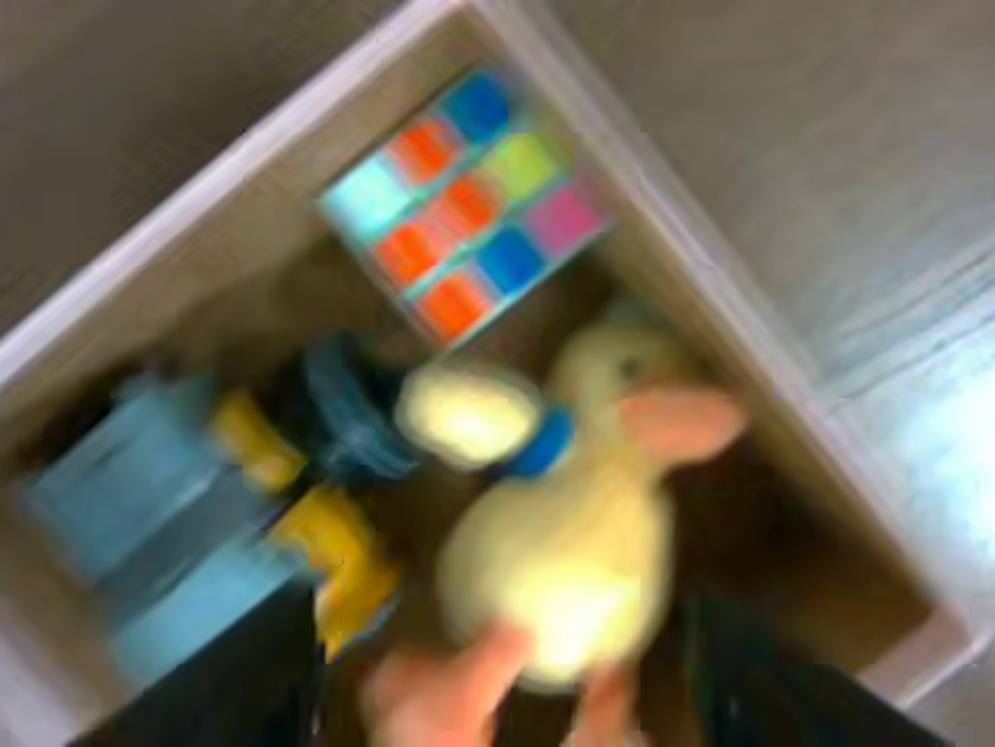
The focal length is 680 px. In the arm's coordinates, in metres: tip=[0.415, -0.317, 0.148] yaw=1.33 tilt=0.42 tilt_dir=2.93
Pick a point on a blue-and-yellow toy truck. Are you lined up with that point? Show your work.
Blue-and-yellow toy truck: pixel (185, 528)
Where the gripper would land: (511, 479)
Gap right in the image ≈ -0.087 m
Gap up in the image ≈ -0.012 m
Image right, in the arm's axes = (cos(yaw), sin(yaw)) = (cos(1.33), sin(1.33)) = (0.238, 0.971)
Image up, in the arm's axes = (-sin(yaw), cos(yaw)) = (-0.971, 0.238)
Move = gap right * image right + gap up * image up = -0.087 * (0.238, 0.971) + (-0.012) * (-0.971, 0.238) = (-0.009, -0.087) m
New position = tip + move = (0.415, -0.317) + (-0.009, -0.087) = (0.406, -0.404) m
Length of the move = sqrt((-0.009)^2 + (-0.087)^2) = 0.087 m
Lined up (within 0.02 m)? 0.087 >= 0.02, so no
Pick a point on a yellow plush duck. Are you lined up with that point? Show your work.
Yellow plush duck: pixel (569, 517)
Where the gripper would land: (511, 479)
Gap right in the image ≈ 0.016 m
Gap up in the image ≈ -0.010 m
Image right, in the arm's axes = (cos(yaw), sin(yaw)) = (cos(1.33), sin(1.33)) = (0.238, 0.971)
Image up, in the arm's axes = (-sin(yaw), cos(yaw)) = (-0.971, 0.238)
Move = gap right * image right + gap up * image up = 0.016 * (0.238, 0.971) + (-0.010) * (-0.971, 0.238) = (0.014, 0.013) m
New position = tip + move = (0.415, -0.317) + (0.014, 0.013) = (0.429, -0.304) m
Length of the move = sqrt(0.014^2 + 0.013^2) = 0.019 m
Lined up (within 0.02 m)? 0.019 < 0.02, so yes
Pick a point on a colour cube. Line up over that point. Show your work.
Colour cube: pixel (463, 198)
Where the gripper would land: (511, 479)
Gap right in the image ≈ -0.014 m
Gap up in the image ≈ 0.078 m
Image right, in the arm's axes = (cos(yaw), sin(yaw)) = (cos(1.33), sin(1.33)) = (0.238, 0.971)
Image up, in the arm's axes = (-sin(yaw), cos(yaw)) = (-0.971, 0.238)
Move = gap right * image right + gap up * image up = -0.014 * (0.238, 0.971) + 0.078 * (-0.971, 0.238) = (-0.079, 0.005) m
New position = tip + move = (0.415, -0.317) + (-0.079, 0.005) = (0.336, -0.312) m
Length of the move = sqrt((-0.079)^2 + 0.005^2) = 0.079 m
Already lined up (within 0.02 m)? 0.079 >= 0.02, so no
